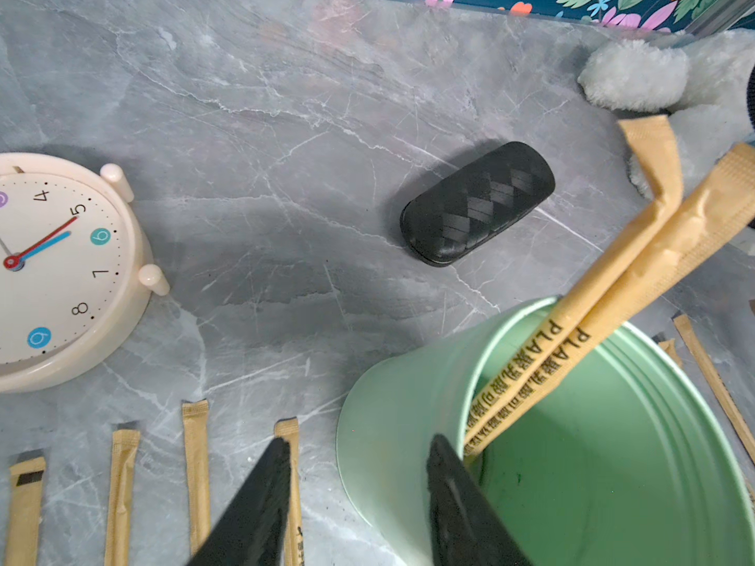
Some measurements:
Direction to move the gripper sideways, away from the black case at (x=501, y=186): left.
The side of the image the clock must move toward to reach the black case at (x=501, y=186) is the right.
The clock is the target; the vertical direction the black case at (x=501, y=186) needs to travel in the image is down.
